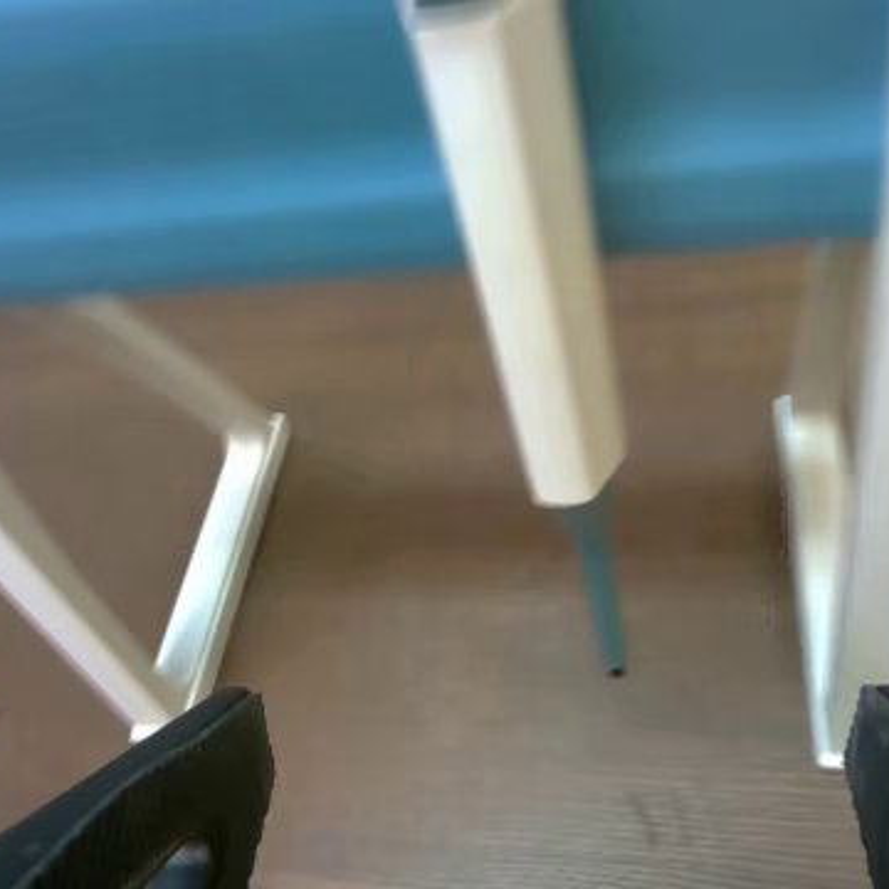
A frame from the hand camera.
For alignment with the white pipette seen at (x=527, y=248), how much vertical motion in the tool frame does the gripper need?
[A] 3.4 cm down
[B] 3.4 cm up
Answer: [B]
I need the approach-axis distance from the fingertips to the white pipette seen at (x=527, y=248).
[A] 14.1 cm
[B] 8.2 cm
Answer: [B]
